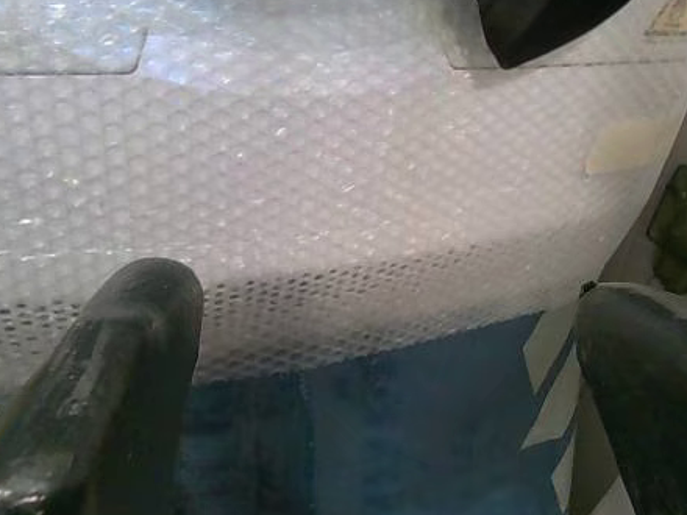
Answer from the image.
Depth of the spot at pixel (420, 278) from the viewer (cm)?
37
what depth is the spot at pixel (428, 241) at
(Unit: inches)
14
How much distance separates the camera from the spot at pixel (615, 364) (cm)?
9
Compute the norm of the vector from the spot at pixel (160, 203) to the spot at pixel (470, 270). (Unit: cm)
20
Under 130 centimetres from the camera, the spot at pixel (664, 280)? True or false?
True
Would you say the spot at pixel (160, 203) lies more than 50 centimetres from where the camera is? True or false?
False
